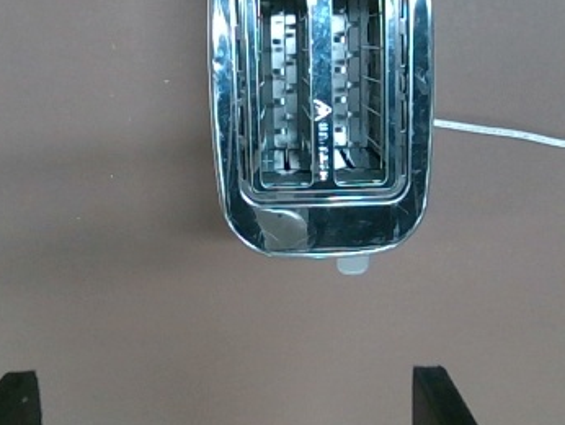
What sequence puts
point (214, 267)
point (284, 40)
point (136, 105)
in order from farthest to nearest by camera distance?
1. point (214, 267)
2. point (136, 105)
3. point (284, 40)

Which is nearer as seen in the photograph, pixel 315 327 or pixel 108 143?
pixel 108 143

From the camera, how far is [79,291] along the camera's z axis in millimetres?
659

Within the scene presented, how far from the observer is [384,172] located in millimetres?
451

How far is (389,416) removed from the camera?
0.699 metres

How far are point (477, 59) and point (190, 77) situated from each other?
277 mm

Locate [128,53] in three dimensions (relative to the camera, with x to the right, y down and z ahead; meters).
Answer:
(-0.149, -0.153, 0.594)

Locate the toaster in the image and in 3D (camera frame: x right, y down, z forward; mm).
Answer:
[317, 98], at (24, -80, 437)

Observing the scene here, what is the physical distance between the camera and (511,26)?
0.590 metres

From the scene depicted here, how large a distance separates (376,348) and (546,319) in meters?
0.178

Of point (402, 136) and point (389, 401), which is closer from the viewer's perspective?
point (402, 136)

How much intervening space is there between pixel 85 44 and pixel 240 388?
38.7 centimetres

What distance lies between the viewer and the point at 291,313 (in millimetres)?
667

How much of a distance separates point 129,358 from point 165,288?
3.49 inches

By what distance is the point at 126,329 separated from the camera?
670mm

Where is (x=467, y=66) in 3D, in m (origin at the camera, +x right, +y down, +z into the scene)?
(0.178, -0.141, 0.599)

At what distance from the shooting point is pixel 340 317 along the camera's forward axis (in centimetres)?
66.9

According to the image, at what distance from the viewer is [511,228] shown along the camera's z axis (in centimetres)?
64.4
